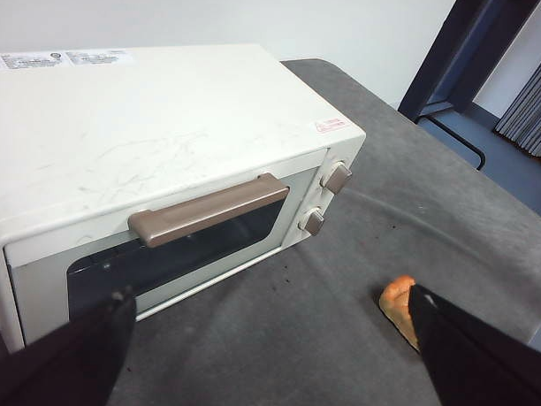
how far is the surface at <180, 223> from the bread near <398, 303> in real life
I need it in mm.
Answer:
346 millimeters.
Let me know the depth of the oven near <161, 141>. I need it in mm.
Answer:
327 millimeters.
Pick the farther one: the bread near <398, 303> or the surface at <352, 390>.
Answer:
The bread near <398, 303>.
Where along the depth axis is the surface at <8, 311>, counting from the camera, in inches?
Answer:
10.7 inches.
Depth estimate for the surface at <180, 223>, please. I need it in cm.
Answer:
28.6 centimeters.
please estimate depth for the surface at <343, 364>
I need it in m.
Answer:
0.463 meters.
